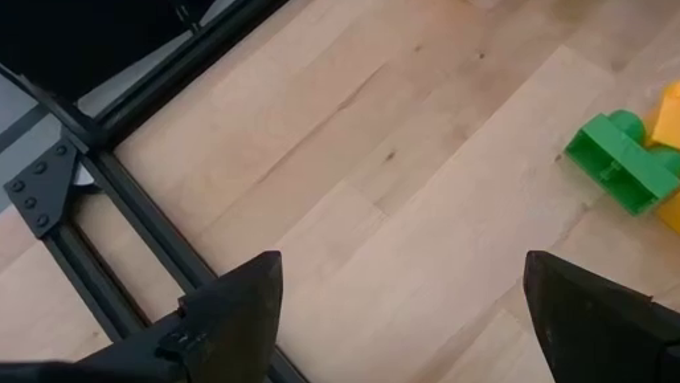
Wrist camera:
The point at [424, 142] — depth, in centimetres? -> 31.9 centimetres.
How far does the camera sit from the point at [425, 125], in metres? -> 0.324 metres.
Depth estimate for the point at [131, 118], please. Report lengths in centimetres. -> 35.7 centimetres.
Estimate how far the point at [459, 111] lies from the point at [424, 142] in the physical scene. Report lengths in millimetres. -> 37 millimetres.
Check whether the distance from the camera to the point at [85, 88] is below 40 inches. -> No.
